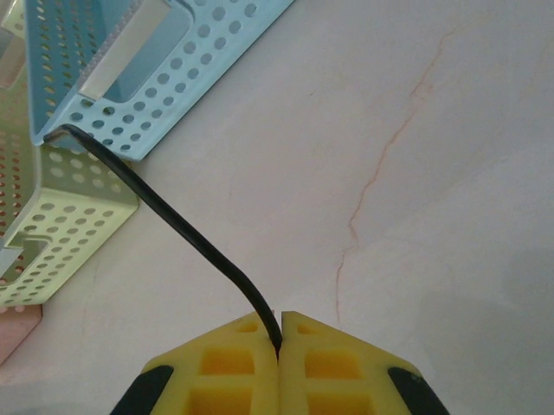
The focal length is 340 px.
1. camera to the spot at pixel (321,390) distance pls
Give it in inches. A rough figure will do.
2 inches
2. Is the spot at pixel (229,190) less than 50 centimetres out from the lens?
Yep
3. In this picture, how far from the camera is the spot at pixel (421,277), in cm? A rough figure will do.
15 centimetres
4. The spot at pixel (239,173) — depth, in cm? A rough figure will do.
23 centimetres
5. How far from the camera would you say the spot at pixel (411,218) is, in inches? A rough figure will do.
6 inches
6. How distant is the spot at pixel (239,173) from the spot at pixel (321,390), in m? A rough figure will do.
0.19 metres
